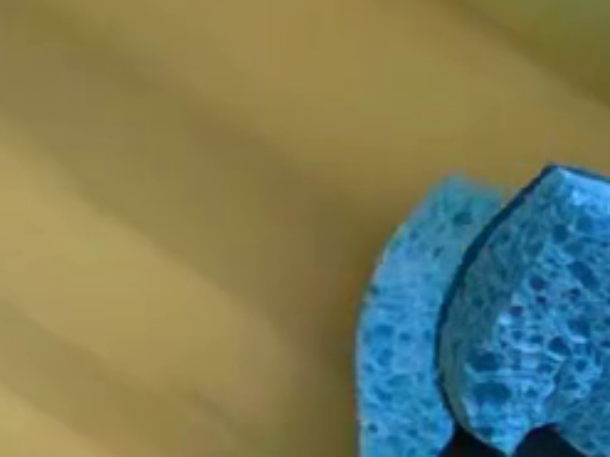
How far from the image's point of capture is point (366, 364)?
15.8 cm

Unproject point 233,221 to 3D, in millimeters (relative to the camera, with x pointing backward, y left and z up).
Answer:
(-178, 15, 1)

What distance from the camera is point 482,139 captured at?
0.581ft

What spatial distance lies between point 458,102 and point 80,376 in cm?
10.1

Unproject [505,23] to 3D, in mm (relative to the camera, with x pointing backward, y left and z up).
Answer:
(-176, -44, 45)

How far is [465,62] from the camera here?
0.583 ft

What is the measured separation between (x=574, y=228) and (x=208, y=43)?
0.106 m

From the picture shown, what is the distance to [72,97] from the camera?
0.593 feet

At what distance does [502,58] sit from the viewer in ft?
0.582

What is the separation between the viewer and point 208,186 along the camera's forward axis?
0.587ft

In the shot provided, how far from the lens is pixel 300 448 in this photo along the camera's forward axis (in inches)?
6.89

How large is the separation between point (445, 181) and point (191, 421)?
0.076m

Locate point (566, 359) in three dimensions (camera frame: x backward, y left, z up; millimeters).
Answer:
(-101, -35, -17)

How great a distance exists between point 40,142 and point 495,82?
9.8 cm

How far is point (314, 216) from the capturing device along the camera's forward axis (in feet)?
0.583

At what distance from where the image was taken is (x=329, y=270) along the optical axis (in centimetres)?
17.7

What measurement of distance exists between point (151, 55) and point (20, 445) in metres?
0.087

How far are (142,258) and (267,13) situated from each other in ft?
0.193
